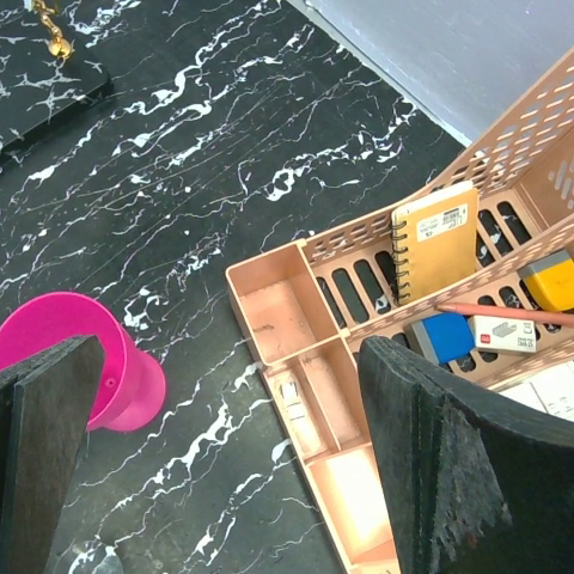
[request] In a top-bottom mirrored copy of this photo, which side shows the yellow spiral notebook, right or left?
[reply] Right.
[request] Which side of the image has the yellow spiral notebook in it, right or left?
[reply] Right.
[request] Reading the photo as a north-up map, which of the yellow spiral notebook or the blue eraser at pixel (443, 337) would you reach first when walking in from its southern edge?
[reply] The blue eraser.
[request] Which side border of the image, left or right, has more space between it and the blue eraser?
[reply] Left.
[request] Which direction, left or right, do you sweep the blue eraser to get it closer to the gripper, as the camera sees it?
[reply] Left.
